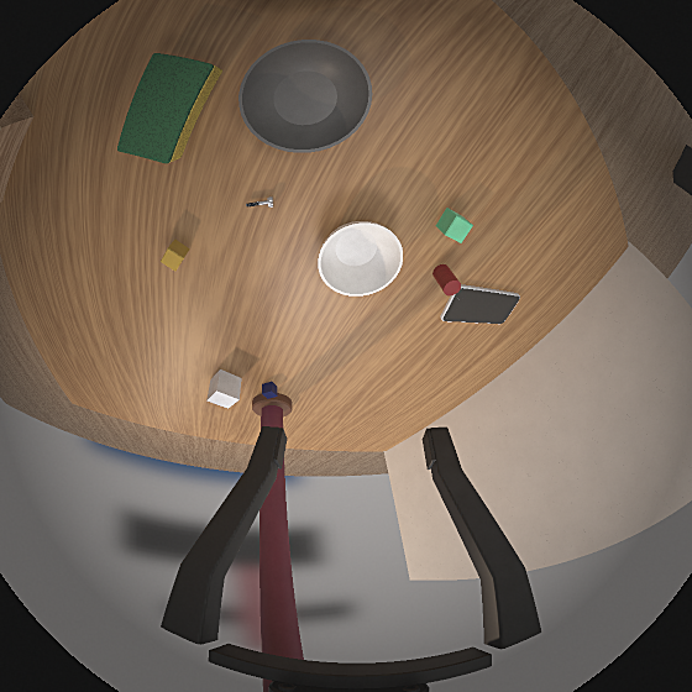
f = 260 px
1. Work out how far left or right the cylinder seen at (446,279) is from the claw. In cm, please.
12 right
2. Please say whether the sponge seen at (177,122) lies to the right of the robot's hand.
no
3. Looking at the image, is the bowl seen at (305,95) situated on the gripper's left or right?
left
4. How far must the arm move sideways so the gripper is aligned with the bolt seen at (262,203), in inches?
4 left
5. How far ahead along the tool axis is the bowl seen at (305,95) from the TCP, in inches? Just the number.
8
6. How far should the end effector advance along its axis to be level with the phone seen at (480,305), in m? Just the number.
0.29
